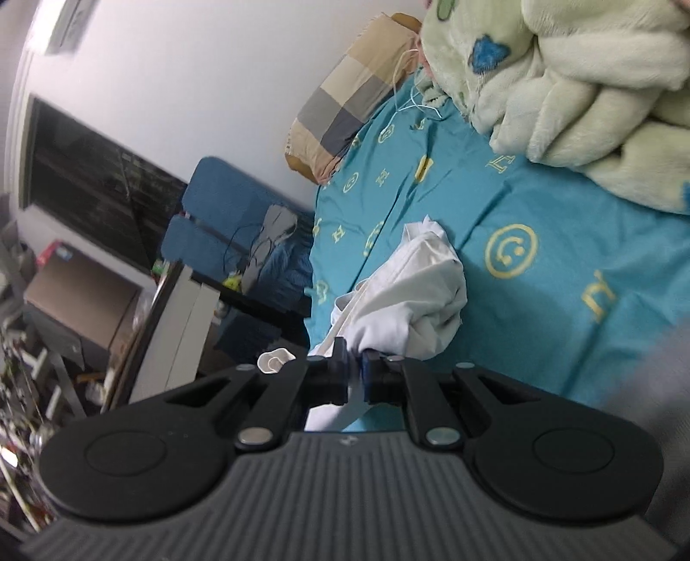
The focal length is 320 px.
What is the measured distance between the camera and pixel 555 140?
0.259 meters

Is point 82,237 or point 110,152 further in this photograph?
point 82,237

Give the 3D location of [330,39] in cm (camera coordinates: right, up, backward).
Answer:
(-8.7, 97.0, -111.2)

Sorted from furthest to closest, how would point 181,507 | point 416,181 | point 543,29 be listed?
point 416,181, point 543,29, point 181,507

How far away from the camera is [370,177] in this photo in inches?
33.45

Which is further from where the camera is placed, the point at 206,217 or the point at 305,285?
the point at 206,217

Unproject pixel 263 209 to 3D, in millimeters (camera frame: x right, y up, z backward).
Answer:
(-445, 299, -1576)

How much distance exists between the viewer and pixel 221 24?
3.368ft

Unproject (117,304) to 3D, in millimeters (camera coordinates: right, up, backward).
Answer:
(-1601, -249, -1768)

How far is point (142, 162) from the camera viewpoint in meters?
1.487

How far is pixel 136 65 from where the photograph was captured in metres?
1.071

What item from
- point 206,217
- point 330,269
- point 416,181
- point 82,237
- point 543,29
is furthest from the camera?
point 82,237

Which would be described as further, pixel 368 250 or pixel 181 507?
pixel 368 250

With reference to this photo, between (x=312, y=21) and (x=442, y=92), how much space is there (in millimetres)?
782

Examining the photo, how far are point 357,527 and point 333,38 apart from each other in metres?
1.479

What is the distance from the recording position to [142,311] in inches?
41.11

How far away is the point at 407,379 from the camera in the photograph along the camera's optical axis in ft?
0.274

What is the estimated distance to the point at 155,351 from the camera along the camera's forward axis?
2.479 feet

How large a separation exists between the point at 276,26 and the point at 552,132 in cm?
132.0

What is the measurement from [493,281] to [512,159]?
224 mm

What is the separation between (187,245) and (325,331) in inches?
52.15

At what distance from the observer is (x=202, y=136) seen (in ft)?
4.501

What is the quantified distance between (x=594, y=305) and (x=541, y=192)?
0.675 feet
